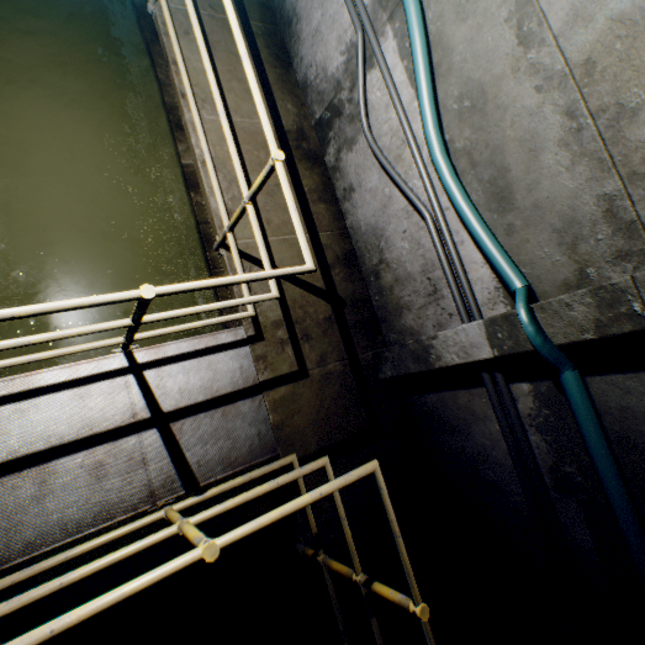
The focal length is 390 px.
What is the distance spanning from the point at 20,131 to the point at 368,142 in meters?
3.34

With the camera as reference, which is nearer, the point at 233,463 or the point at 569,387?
the point at 569,387

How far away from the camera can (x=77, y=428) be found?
98.3 inches

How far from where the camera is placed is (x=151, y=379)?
279cm

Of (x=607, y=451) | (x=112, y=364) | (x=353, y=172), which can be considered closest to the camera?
(x=607, y=451)

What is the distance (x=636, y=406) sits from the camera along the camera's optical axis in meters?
2.28

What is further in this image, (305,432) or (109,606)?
(305,432)

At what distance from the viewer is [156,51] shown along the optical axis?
4.23 m

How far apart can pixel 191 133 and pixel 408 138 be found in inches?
74.8

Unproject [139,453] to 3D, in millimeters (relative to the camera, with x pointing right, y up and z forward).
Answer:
(-1238, -876, 2647)

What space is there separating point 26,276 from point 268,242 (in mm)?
2164

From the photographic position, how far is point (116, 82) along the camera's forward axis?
422 cm

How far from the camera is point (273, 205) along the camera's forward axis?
3.67 meters

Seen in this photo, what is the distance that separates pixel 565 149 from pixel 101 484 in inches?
135

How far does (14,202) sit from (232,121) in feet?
7.05

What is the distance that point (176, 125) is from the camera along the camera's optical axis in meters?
4.14

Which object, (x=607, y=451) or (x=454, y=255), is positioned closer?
(x=607, y=451)

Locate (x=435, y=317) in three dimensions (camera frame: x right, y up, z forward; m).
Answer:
(0.94, 0.05, 3.36)

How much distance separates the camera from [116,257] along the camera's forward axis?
378 centimetres

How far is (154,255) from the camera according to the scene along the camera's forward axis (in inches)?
156

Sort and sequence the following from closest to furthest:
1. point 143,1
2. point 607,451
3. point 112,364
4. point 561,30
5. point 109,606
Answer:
point 109,606 → point 561,30 → point 607,451 → point 112,364 → point 143,1

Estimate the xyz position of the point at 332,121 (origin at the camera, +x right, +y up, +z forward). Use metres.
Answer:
(0.09, 2.04, 3.92)

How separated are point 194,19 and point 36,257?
2.43 m
